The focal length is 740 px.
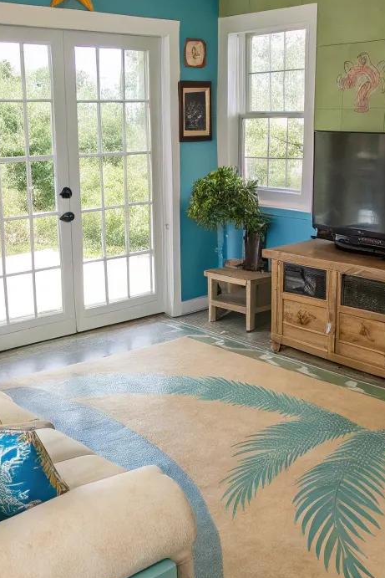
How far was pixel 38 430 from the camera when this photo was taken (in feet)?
8.70

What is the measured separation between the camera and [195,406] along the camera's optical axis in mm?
4051

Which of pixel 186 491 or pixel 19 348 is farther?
pixel 19 348

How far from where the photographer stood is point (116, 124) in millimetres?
5412

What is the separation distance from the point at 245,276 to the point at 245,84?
5.13ft

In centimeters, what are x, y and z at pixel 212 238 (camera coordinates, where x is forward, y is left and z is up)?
(613, -17, 41)

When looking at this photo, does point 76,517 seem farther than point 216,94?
No

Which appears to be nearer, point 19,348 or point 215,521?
point 215,521

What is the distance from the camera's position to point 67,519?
5.47 feet

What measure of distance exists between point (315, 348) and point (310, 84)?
1.85 meters

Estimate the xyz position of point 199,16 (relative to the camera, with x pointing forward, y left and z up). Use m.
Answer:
(5.71, -0.05, 2.05)

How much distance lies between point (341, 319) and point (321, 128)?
1.43 meters

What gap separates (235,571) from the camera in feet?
8.50

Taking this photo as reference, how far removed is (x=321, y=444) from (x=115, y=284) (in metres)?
2.54

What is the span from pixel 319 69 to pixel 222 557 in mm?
3547

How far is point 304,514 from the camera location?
2.95 m

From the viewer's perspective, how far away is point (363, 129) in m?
4.86

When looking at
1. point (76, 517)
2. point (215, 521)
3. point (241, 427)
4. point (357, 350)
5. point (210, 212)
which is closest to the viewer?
point (76, 517)

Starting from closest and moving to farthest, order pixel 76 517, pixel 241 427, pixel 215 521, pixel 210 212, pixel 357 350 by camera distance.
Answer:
pixel 76 517 < pixel 215 521 < pixel 241 427 < pixel 357 350 < pixel 210 212

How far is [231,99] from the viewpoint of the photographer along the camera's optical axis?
19.3 feet

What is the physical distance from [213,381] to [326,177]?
1.53 m

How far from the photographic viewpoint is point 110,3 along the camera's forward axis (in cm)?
518

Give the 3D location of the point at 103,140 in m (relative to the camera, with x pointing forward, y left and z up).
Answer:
(5.36, 0.64, 1.06)
